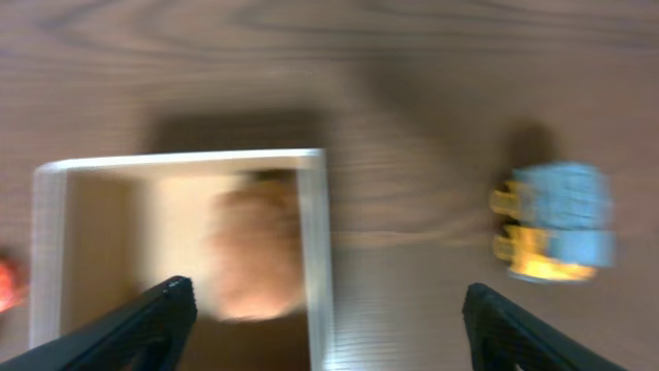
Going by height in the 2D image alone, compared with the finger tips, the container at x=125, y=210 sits higher.
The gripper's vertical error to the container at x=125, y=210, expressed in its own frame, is 8 cm down.
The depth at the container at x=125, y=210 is 31 cm.
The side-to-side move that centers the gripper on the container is 19 cm to the left.
